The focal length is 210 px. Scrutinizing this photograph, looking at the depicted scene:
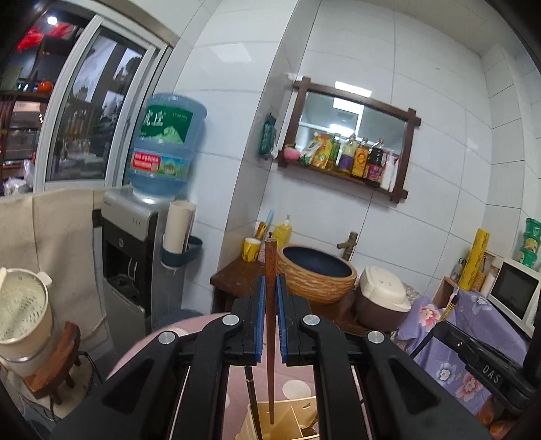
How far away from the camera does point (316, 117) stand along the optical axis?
105.2cm

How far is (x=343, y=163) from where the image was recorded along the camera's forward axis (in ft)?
3.192

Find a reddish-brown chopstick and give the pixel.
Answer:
(270,304)

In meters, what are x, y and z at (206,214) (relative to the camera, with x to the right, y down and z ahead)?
(-0.275, -0.053, 0.849)

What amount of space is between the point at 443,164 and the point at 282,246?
43.15 inches

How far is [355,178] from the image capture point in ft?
3.189

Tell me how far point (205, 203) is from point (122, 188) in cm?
39.6

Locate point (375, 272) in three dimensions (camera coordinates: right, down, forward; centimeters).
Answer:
(43.6, 19.0, 78.0)

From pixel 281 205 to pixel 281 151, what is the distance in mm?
305

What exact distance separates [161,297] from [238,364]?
87.4cm

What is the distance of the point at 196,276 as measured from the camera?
2.983ft

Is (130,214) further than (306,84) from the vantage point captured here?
No

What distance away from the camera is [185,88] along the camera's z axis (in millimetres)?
792

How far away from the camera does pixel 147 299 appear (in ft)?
2.225

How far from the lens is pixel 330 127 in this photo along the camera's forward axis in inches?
41.02

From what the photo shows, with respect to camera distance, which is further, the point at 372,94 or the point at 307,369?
the point at 372,94

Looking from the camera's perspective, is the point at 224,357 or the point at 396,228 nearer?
the point at 224,357

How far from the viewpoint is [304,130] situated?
1084 mm
